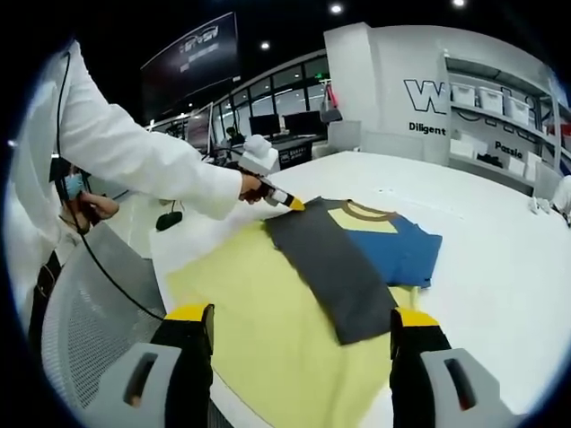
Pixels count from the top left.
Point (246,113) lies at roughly 4736 millimeters from the camera.
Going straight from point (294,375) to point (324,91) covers 2921 millimeters.
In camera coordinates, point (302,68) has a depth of 3057 millimeters.
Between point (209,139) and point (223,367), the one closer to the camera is point (223,367).
